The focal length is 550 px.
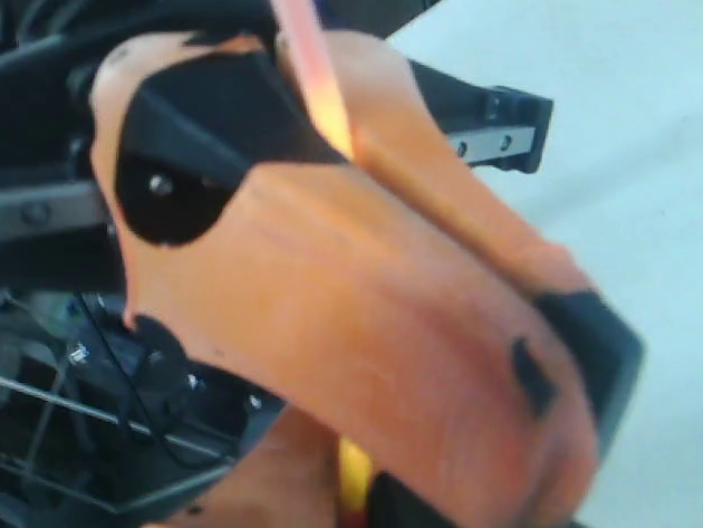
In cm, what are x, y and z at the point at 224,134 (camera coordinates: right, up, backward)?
(-1.8, 1.9, -7.9)

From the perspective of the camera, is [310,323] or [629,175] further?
[629,175]

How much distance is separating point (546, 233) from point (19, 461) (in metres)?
1.955

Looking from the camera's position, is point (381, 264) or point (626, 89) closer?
point (381, 264)

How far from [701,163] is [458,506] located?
15.67 inches

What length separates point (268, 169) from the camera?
0.075 metres

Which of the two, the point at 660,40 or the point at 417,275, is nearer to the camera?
the point at 417,275

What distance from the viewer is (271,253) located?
0.075 metres

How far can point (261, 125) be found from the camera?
81 millimetres

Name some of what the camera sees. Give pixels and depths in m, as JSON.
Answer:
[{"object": "stick", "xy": [352, 474], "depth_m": 0.073}]

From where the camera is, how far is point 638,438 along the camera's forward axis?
0.308 m

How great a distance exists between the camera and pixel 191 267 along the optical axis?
81 millimetres

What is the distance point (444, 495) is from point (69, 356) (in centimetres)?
244.4

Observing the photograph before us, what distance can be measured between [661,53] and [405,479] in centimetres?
50.0

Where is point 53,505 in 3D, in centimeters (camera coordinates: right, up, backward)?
(-93.1, -75.1, -175.8)

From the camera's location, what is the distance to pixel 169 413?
1.652ft

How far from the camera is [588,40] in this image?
1.678 feet

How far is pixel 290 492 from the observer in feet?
0.221
